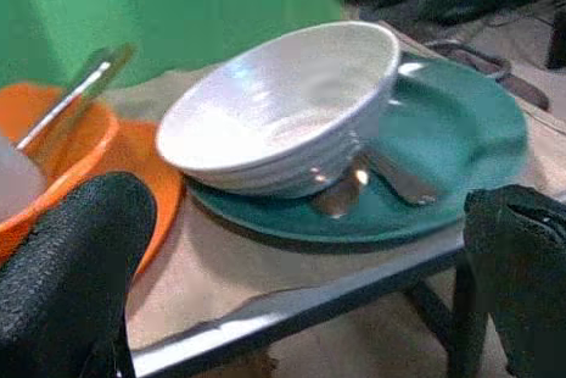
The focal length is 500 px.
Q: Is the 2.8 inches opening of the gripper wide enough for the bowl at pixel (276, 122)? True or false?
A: False.
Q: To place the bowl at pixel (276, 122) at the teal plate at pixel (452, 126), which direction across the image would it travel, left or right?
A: Right.
